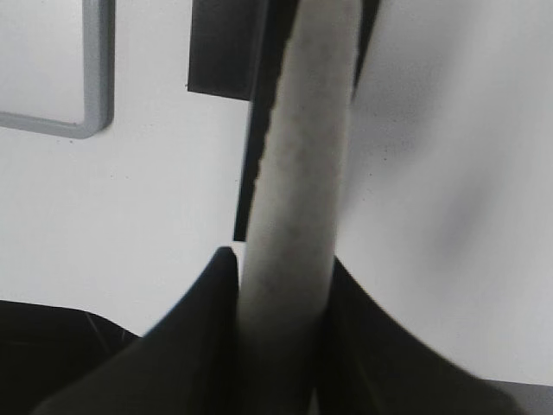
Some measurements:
Input: At what distance from the camera does pixel <226, 326> appear? In mm, please. Roughly is fine. Leave out the unit.
Output: 91
Input: At what distance from the camera does pixel <494, 265> appear? In mm, please. Roughly is fine. Leave out the unit.
Output: 267
Input: At what distance from the camera does pixel <123, 360> appear? In mm, please. Roughly is fine. Leave out the unit.
Output: 69
